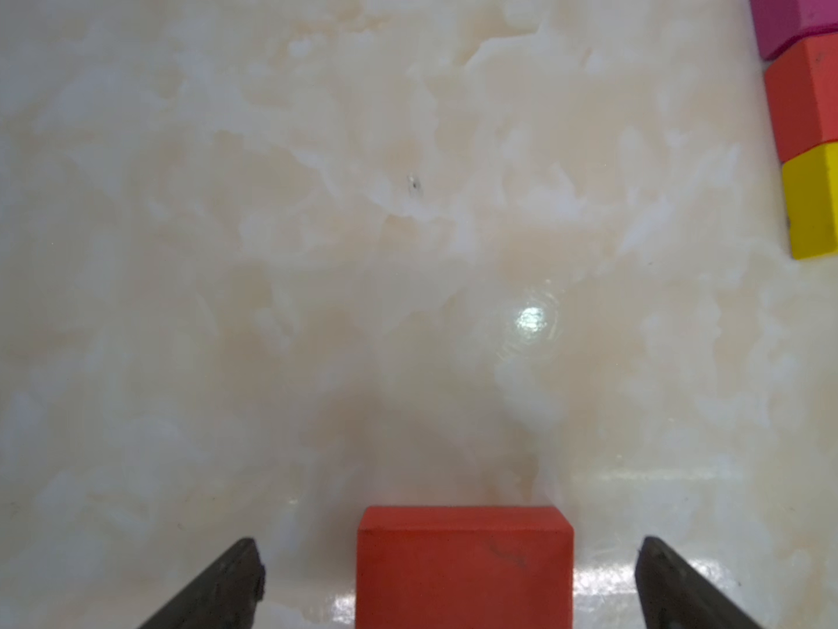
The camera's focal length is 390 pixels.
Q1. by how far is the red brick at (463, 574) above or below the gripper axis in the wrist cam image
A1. 0.013 m down

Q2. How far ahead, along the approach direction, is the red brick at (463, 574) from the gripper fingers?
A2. around 0.006 m

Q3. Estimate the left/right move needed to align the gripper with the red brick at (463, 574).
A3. 0.003 m to the right

